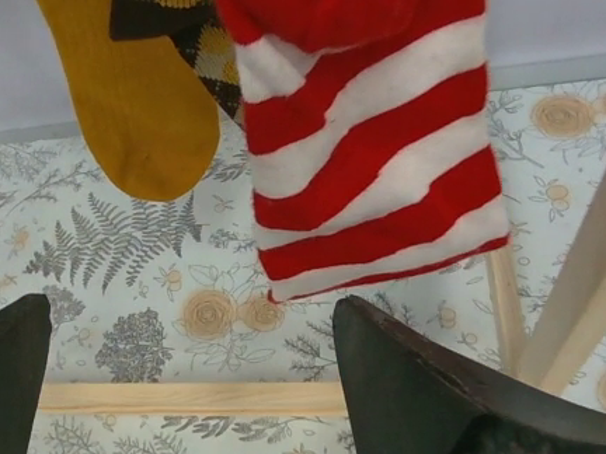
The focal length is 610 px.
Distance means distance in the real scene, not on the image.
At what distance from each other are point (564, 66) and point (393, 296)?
22.7 cm

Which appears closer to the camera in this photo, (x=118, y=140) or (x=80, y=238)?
(x=118, y=140)

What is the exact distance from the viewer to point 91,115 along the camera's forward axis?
263mm

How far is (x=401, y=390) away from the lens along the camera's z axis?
0.106m

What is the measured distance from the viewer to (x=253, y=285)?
0.440 m

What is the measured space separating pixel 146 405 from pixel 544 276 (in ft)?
0.875

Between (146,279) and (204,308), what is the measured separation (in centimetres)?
5.6

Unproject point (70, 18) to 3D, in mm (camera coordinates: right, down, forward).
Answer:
(-90, -81, 224)

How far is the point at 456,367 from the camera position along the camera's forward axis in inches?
4.06

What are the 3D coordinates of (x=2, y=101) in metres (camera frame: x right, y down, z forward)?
(-0.286, -0.121, 0.540)

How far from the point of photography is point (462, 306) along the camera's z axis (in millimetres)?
411

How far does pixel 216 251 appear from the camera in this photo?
1.507 ft

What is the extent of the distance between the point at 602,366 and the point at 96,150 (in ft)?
1.017

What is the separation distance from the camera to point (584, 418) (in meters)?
0.084

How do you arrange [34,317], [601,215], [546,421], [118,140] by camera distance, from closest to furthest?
[546,421] → [34,317] → [601,215] → [118,140]

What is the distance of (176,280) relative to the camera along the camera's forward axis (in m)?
0.451

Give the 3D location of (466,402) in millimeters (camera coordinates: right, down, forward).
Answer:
(21, 24, 85)

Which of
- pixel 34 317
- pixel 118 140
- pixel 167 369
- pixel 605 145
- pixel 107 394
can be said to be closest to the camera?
pixel 34 317

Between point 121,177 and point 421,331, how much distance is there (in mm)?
218

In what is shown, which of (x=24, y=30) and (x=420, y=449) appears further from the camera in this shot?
(x=24, y=30)

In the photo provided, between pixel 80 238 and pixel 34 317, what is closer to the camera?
pixel 34 317

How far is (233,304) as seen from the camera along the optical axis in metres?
0.434
